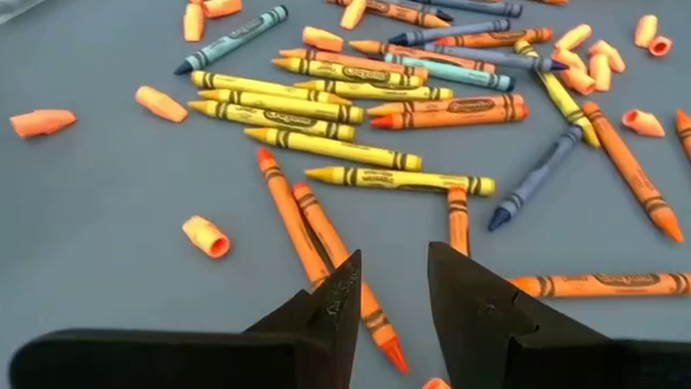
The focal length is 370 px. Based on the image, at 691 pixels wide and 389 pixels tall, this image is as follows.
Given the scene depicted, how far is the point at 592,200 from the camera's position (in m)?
0.184

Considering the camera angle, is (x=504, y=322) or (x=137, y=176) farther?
(x=137, y=176)

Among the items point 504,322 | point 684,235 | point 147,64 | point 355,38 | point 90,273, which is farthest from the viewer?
point 355,38

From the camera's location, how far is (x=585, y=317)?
0.151m

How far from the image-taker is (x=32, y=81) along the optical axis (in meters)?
0.208

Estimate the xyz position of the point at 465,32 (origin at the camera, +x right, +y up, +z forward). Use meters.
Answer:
(0.083, 0.111, 0.251)

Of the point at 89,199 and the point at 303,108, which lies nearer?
the point at 89,199

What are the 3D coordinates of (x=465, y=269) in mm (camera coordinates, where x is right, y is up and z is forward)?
(28, -17, 85)

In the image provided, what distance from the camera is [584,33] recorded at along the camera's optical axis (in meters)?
0.253

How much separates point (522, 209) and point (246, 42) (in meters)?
0.193

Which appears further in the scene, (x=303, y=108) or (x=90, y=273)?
(x=303, y=108)

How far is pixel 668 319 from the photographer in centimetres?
15.2

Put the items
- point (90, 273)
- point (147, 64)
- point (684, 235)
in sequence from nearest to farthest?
1. point (90, 273)
2. point (684, 235)
3. point (147, 64)

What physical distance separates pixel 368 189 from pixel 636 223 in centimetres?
13.4

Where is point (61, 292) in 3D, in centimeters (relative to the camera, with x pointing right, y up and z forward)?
(-11.2, -3.9, 14.6)

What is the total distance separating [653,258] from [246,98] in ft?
0.713

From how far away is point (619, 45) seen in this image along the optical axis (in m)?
0.261

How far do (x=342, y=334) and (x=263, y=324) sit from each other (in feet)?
0.045

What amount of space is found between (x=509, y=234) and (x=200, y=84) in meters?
0.183

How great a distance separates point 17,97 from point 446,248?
238mm

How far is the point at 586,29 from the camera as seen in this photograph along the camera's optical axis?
253 mm

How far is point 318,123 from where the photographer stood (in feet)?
0.640

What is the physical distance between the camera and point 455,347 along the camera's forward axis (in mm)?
82
